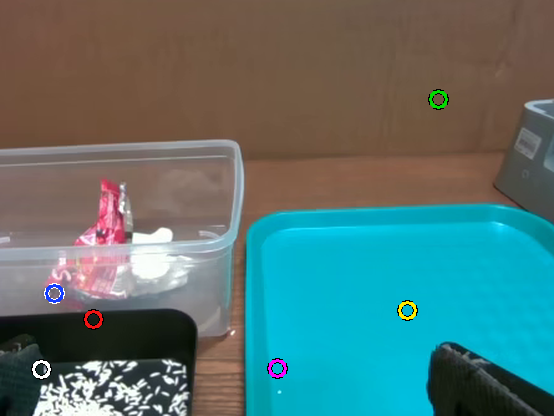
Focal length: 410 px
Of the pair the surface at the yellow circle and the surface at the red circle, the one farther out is the surface at the yellow circle.
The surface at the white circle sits 3.6 inches from the camera.
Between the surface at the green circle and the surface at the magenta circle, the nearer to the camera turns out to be the surface at the magenta circle.
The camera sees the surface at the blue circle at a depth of 10.5 inches.
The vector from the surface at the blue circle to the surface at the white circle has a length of 7.9 inches.
